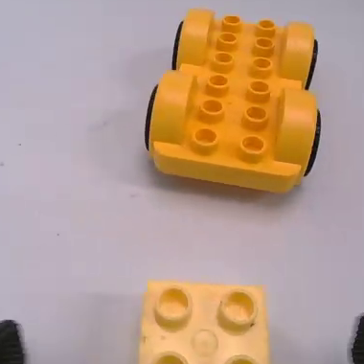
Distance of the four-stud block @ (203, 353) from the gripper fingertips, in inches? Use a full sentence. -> The gap from the gripper tips to the four-stud block @ (203, 353) is around 0.3 in.
